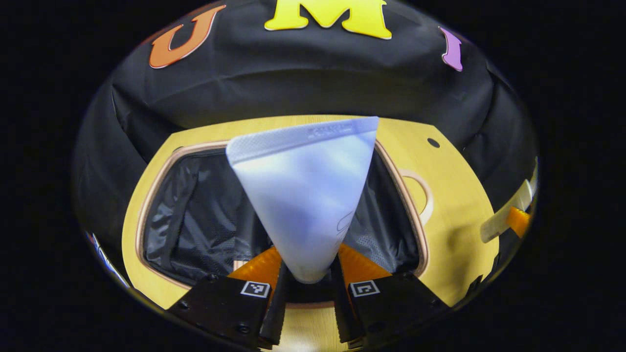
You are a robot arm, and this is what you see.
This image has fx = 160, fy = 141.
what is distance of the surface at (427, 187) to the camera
11.6 inches.
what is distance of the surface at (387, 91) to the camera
14.2 inches.
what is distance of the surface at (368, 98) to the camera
15.2 inches.
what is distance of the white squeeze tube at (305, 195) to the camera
2.1 inches.
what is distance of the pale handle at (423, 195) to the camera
11.0 inches.
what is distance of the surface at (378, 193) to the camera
9.5 inches.
